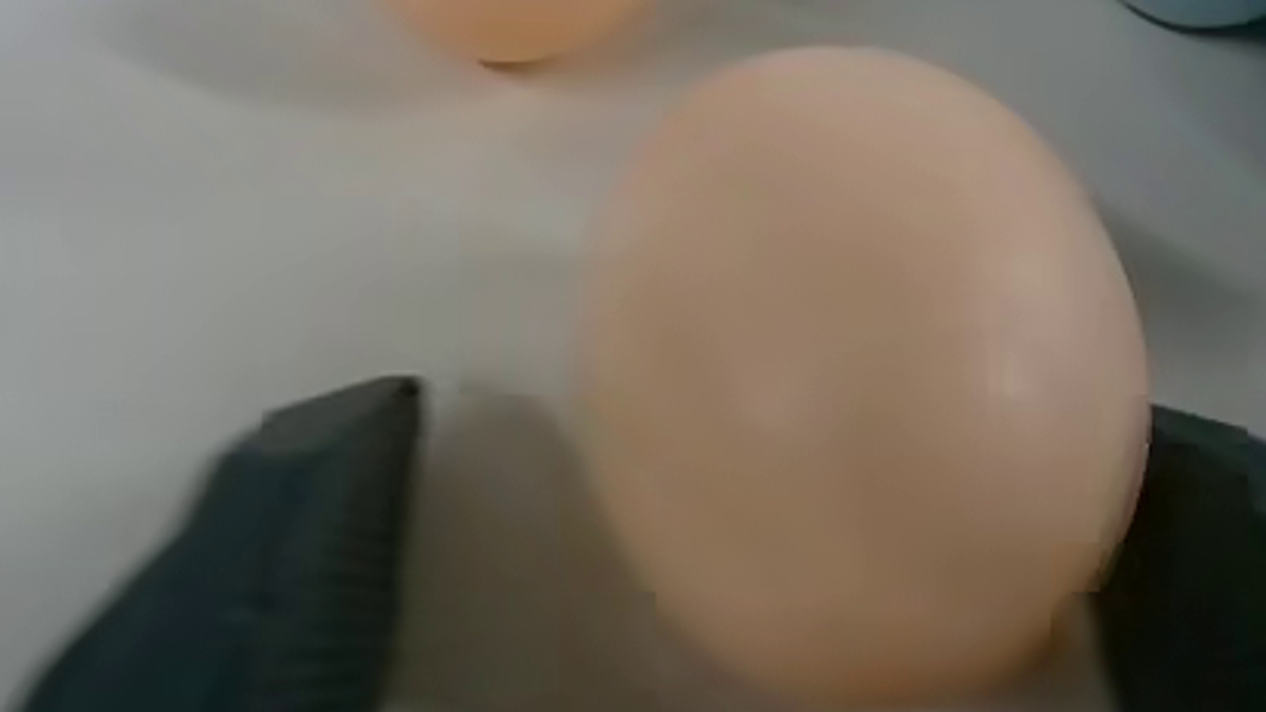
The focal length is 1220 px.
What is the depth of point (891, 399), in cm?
7.4
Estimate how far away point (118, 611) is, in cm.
6.8
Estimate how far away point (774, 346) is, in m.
0.076
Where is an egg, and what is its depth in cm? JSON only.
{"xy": [864, 392], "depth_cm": 7.5}
